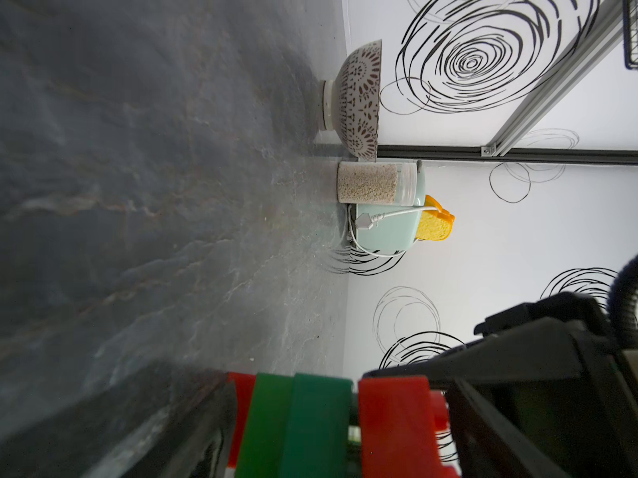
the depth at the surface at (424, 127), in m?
0.704 meters.
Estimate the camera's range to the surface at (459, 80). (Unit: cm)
54.3 centimeters.
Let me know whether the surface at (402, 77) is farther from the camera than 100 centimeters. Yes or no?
No.
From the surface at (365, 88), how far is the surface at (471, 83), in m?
0.442 meters.
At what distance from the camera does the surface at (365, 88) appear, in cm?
25.0 centimeters.
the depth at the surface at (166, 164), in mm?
82 millimeters.
